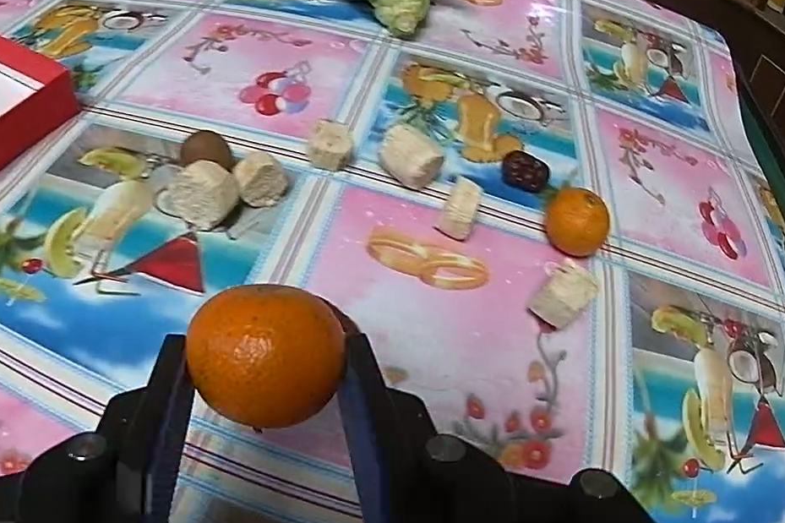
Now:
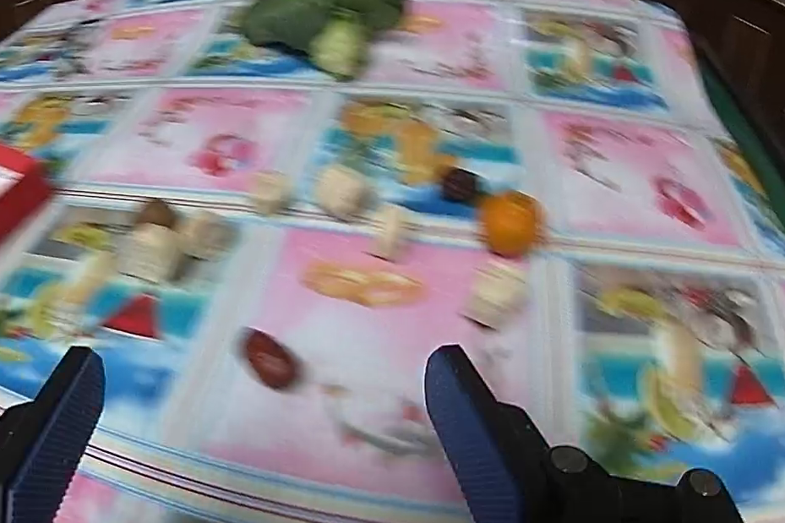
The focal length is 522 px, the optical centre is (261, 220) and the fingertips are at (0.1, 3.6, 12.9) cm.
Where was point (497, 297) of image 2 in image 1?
[570, 298]
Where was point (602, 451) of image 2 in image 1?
[642, 468]
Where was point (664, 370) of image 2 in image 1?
[700, 397]
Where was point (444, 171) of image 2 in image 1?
[511, 154]
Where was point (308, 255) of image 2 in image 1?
[371, 220]
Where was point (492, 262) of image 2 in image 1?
[560, 259]
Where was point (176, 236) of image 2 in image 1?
[231, 178]
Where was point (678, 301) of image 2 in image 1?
[715, 329]
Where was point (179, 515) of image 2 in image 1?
[221, 502]
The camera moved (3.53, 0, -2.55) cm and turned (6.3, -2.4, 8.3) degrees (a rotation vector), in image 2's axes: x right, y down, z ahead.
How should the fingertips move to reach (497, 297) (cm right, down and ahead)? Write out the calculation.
Match in image 1: (570, 298)
Lens distortion: too large to triangulate
Depth by eye: about 20.0 cm
Right of the camera: about 9.8 cm
Down from the camera: about 3.2 cm
Offset = (right, down, depth) - fingertips = (9.8, 3.2, 20.0) - (0.1, 3.6, 12.9) = (9.7, -0.4, 7.1) cm
Is that point where the fingertips would close? no
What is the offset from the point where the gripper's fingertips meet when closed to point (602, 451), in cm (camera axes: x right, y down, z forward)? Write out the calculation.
Match in image 1: (642, 468)
Lens distortion: too large to triangulate
Depth by eye: about 14.6 cm
Right of the camera: about 12.4 cm
Down from the camera: about 8.4 cm
Offset = (right, down, depth) - fingertips = (12.4, 8.4, 14.6) - (0.1, 3.6, 12.9) = (12.3, 4.8, 1.7) cm
Is that point where the fingertips would close? no
